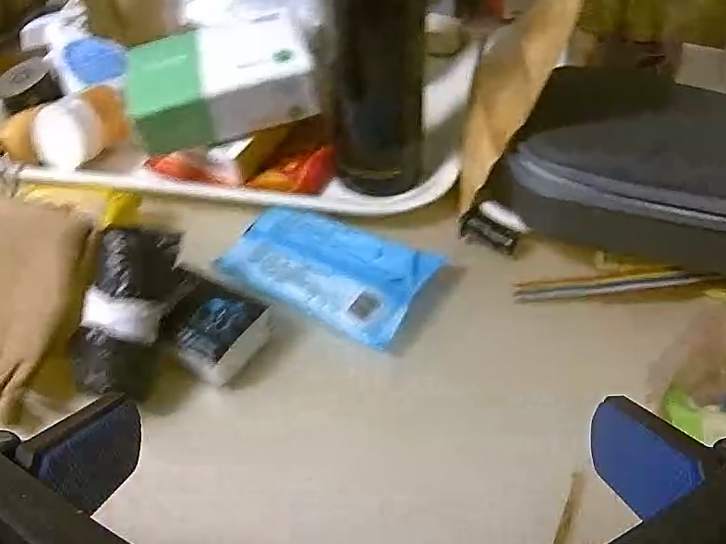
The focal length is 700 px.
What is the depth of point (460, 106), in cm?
55.8
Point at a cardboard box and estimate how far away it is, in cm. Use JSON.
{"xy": [206, 86], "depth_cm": 45.1}
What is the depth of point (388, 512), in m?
0.322
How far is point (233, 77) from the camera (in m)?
0.453
